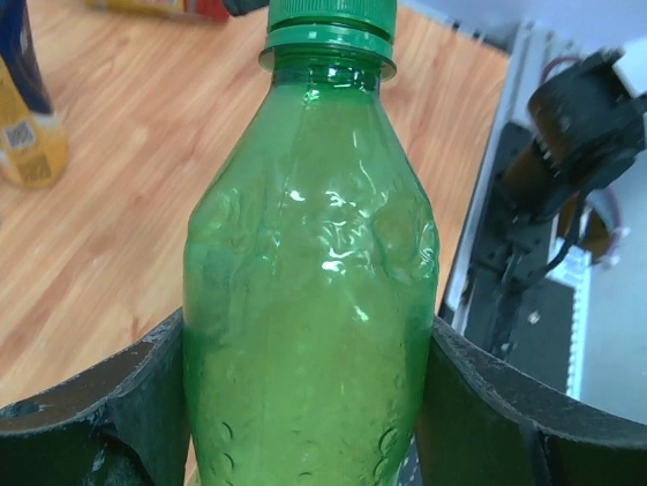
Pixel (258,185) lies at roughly 3.9 in from the camera.
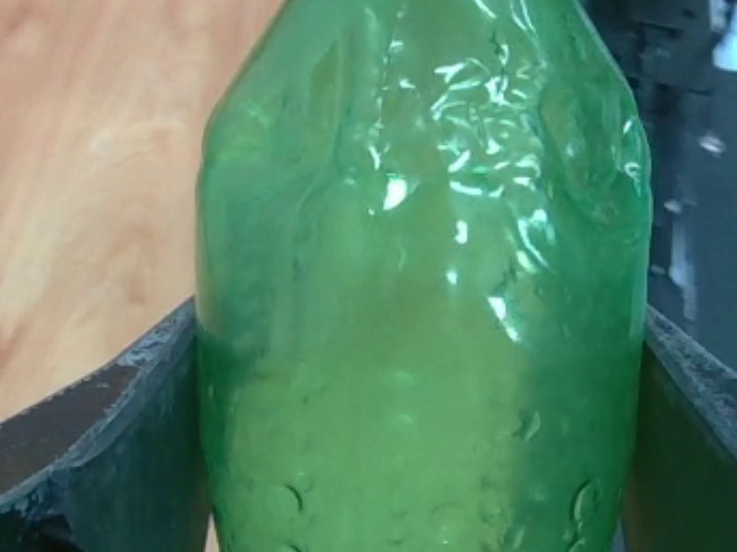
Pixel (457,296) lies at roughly 3.9 in from the camera.
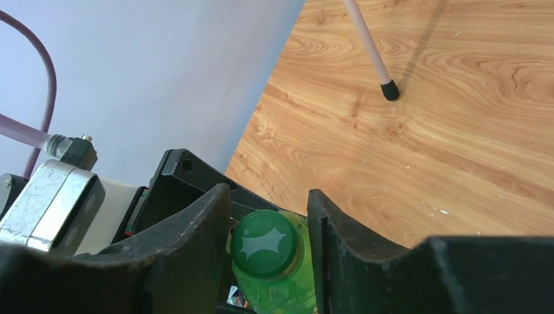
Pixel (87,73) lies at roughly 24.0 in from the camera.
